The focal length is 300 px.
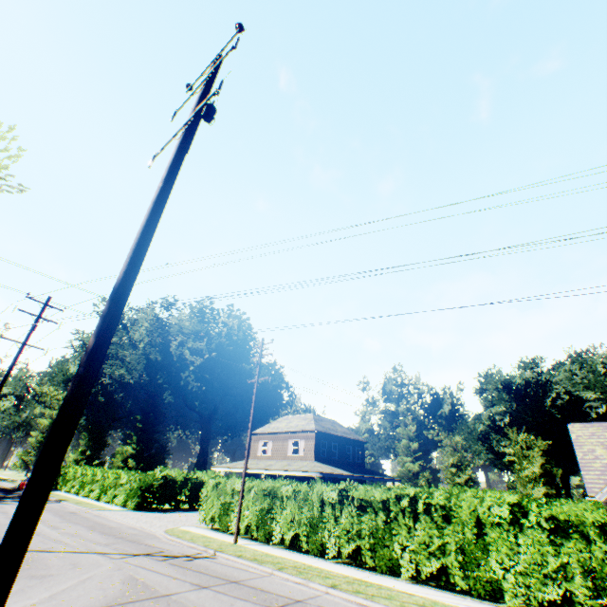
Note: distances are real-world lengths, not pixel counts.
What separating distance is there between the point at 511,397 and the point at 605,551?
49.0m

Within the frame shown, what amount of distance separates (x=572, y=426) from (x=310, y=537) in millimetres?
19928

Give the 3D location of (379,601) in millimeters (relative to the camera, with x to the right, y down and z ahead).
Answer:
(2433, 9506, 9672)

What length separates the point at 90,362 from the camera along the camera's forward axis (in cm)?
350

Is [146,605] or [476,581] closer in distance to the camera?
[146,605]

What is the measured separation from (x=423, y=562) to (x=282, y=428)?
26.1m

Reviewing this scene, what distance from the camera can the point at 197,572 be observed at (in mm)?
11672

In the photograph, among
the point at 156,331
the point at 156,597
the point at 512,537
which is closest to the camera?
the point at 156,597

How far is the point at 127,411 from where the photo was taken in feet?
216

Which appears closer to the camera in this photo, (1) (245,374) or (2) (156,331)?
(1) (245,374)

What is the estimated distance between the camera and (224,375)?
58469 millimetres

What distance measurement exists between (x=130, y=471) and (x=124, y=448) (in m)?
32.4

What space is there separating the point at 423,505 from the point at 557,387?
51921 millimetres

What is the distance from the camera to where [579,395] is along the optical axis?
5066 cm

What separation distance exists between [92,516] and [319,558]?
18.4 metres

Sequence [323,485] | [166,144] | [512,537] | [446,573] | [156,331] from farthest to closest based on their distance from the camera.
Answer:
[156,331] → [323,485] → [446,573] → [512,537] → [166,144]

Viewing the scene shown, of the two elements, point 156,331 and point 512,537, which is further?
point 156,331

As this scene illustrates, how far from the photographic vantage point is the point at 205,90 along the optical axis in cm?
652

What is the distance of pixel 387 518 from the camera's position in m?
13.6

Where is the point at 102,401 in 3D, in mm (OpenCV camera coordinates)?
(-41226, 20174, 62375)

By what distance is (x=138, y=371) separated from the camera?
58.2m

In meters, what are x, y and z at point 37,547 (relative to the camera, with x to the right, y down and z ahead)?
(-11.86, 10.89, 13.53)

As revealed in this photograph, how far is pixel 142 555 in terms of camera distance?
44.1 ft
